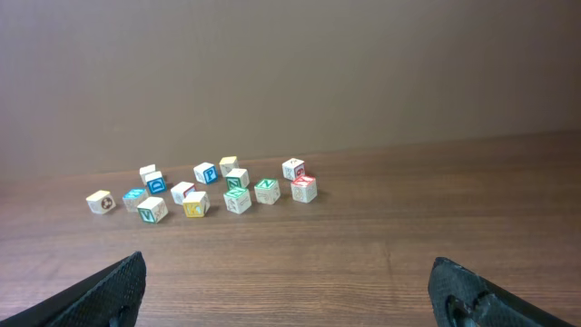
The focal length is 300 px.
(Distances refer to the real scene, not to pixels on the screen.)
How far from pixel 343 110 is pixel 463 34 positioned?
0.25 m

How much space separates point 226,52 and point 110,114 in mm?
304

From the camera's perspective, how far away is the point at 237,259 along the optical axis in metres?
0.37

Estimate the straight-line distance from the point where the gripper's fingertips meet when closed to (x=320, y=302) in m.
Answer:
0.23

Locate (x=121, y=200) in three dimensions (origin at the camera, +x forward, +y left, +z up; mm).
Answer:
(563, 320, -72)

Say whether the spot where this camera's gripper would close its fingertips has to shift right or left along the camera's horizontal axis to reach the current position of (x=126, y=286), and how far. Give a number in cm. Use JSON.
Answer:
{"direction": "left", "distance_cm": 4.6}

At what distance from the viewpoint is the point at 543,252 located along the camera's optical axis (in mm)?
313

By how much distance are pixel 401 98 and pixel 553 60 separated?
26.1 centimetres

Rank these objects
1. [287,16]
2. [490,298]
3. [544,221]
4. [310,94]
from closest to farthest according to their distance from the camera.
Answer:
[490,298], [544,221], [287,16], [310,94]

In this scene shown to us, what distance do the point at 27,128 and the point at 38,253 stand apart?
39.1 cm

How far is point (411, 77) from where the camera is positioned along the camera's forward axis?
556 millimetres

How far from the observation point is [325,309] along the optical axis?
290mm

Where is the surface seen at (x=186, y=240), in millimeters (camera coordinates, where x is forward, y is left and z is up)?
(423, 145, -111)

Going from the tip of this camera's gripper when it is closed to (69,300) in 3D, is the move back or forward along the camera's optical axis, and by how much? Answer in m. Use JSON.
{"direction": "back", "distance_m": 0.031}

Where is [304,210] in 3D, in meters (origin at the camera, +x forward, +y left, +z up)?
(0.449, -0.026, -0.072)

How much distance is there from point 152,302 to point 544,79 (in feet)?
2.37

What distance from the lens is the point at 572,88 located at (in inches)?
21.02

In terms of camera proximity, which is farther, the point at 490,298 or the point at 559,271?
the point at 559,271

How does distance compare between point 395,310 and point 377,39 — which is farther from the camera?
point 377,39

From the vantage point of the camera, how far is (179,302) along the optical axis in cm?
32.3

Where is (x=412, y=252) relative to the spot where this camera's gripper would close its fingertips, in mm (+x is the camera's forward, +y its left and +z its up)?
(246, -145, -70)

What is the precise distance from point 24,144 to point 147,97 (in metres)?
0.35

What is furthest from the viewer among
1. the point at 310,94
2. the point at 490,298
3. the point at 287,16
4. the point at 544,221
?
the point at 310,94

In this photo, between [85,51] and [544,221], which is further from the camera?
[85,51]

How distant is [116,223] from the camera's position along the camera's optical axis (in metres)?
0.49

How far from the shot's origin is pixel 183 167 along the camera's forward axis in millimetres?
664

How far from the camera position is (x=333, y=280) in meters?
0.32
